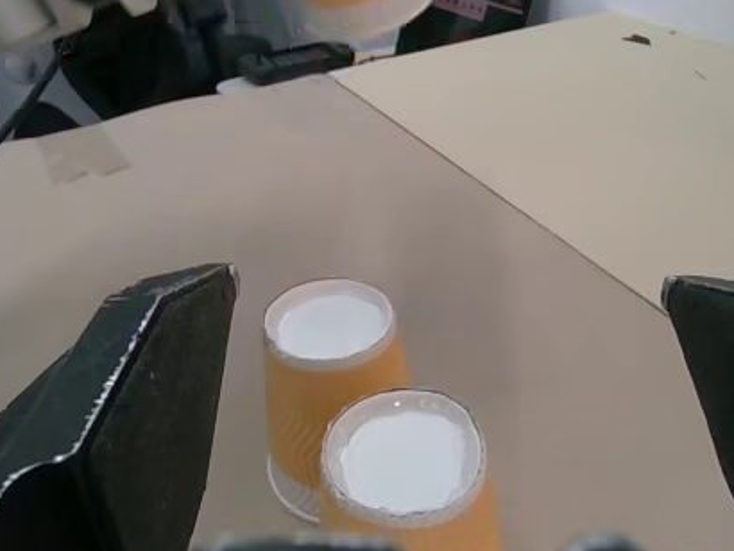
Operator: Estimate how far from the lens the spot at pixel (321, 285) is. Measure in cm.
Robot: 29.2 centimetres
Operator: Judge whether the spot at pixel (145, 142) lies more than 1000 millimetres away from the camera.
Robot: no
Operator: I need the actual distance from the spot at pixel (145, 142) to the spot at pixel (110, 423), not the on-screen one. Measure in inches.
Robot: 23.5 inches
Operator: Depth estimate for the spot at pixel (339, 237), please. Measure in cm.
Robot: 47.1 centimetres
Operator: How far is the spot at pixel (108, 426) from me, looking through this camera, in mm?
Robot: 62 millimetres
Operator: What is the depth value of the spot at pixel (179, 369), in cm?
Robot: 7.8 centimetres
